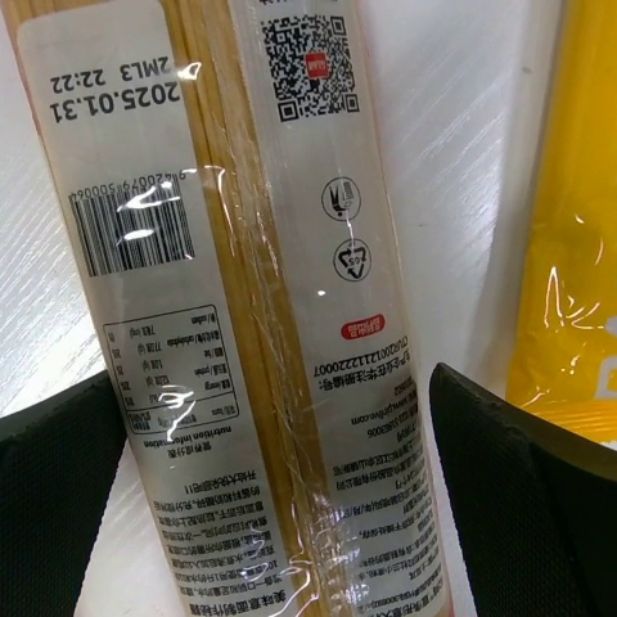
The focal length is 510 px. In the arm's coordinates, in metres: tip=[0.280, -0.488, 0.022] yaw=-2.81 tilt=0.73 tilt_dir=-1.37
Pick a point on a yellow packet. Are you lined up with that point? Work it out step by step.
Yellow packet: pixel (612, 365)
Spot straight below the gripper: (278, 369)
Error right in the picture: about 0.096 m
Error up in the picture: about 0.002 m
Picture right, in the arm's axes = (cos(yaw), sin(yaw)) = (cos(-2.81), sin(-2.81)) = (-0.946, -0.326)
Picture up, in the arm's axes = (-sin(yaw), cos(yaw)) = (0.326, -0.946)
Move = error right * picture right + error up * picture up = 0.096 * (-0.946, -0.326) + 0.002 * (0.326, -0.946) = (-0.090, -0.033) m
Goal = tip + move = (0.280, -0.488) + (-0.090, -0.033) = (0.190, -0.521) m
Length of the move = sqrt((-0.090)^2 + (-0.033)^2) = 0.096 m
Lined up (within 0.02 m)? 0.096 >= 0.02, so no
